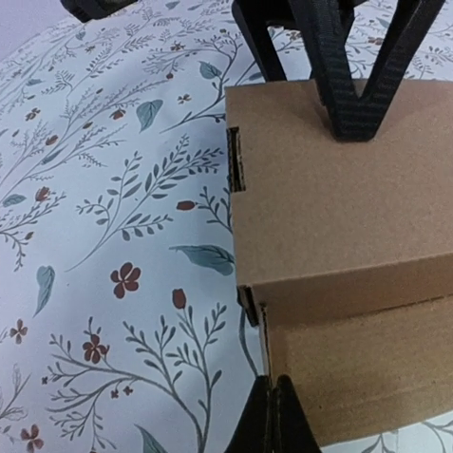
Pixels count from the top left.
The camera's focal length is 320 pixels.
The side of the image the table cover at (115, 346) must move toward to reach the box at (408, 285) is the right.
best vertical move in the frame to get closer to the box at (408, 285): up
